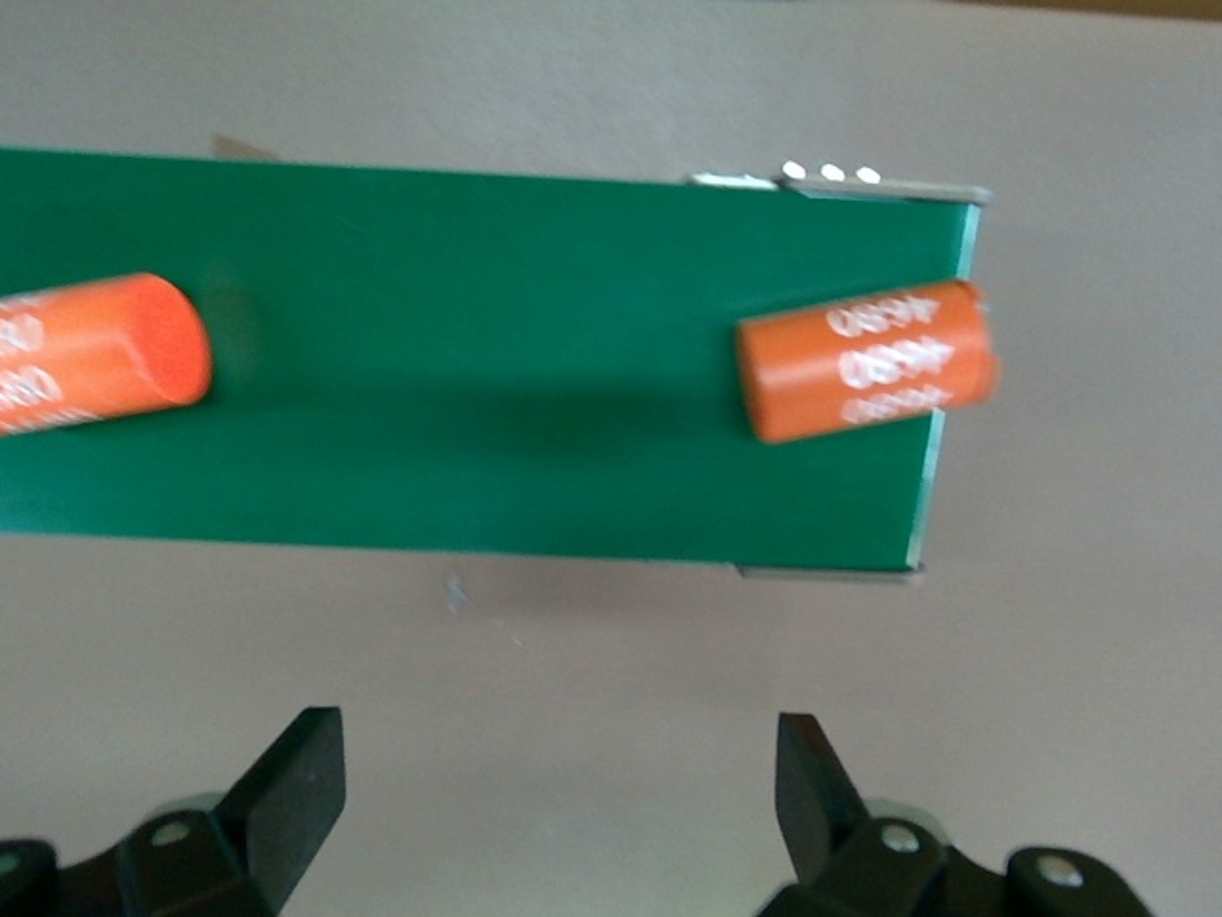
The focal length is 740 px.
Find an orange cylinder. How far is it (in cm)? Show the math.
Pixel: (898, 354)
Endpoints: (744, 385), (989, 336)
Size in pixels = √((989 - 744)² + (385 - 336)²) = 250 px
True size ≈ 9.0 cm
Depth = focal length · true size / size in pixels = 740 · 9.0 / 250 = 26.6 cm
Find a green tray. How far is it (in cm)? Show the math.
Pixel: (468, 362)
Endpoints: (472, 551), (489, 177)
Size in pixels = √((489 - 472)² + (551 - 177)²) = 374 px
True size ≈ 14.5 cm
Depth = focal length · true size / size in pixels = 740 · 14.5 / 374 = 28.7 cm
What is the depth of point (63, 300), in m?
0.251
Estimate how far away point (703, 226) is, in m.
0.271
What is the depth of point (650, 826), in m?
0.434
